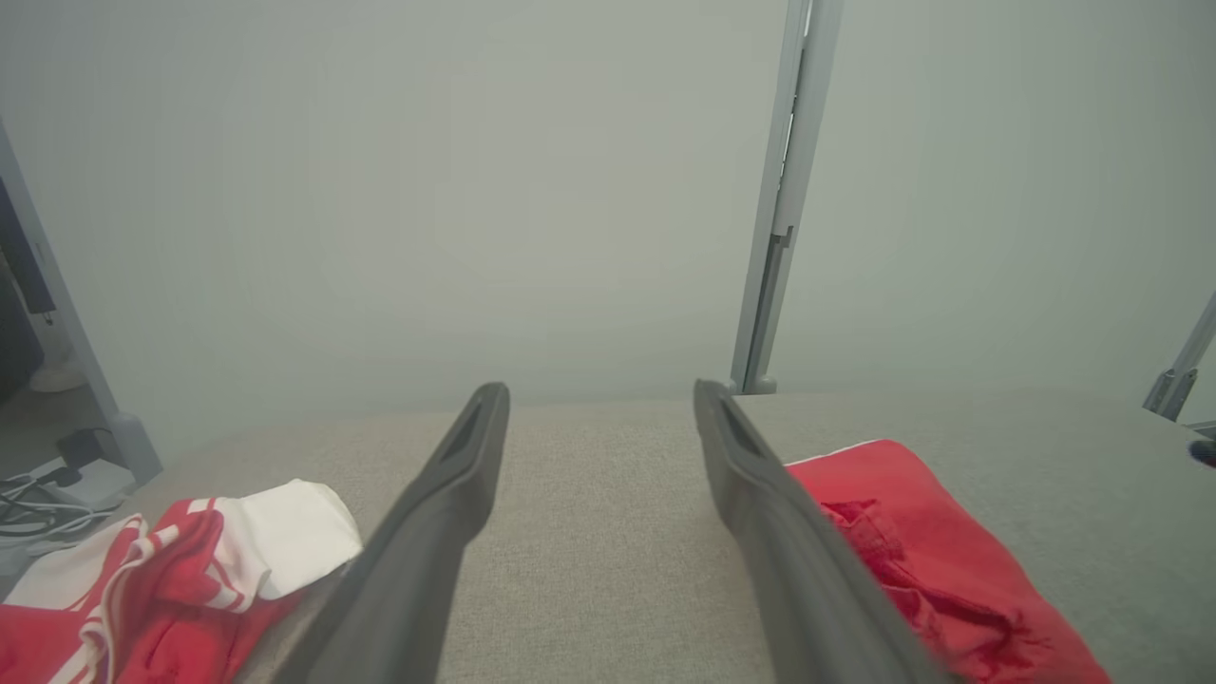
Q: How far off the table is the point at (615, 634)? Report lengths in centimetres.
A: About 0.0 centimeters
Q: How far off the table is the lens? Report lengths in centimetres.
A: About 22.9 centimeters
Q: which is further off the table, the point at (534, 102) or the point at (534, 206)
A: The point at (534, 102)
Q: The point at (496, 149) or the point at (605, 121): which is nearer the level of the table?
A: The point at (496, 149)
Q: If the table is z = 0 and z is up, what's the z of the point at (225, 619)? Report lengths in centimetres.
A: About 2.7 centimeters
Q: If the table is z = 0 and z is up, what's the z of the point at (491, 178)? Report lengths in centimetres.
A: About 20.9 centimeters
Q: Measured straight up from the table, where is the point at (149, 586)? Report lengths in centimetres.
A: About 5.2 centimeters
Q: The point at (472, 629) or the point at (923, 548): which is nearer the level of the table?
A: The point at (472, 629)
